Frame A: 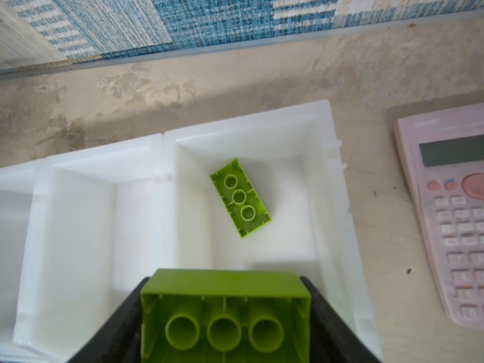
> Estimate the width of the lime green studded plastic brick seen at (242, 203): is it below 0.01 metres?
No
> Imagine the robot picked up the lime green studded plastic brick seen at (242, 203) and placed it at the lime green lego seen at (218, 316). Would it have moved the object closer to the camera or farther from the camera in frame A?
Closer
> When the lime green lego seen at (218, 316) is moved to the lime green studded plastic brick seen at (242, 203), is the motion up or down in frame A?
Up
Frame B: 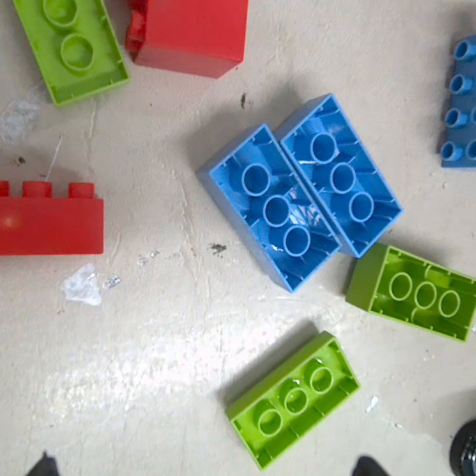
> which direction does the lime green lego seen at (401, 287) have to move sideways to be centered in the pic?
Left
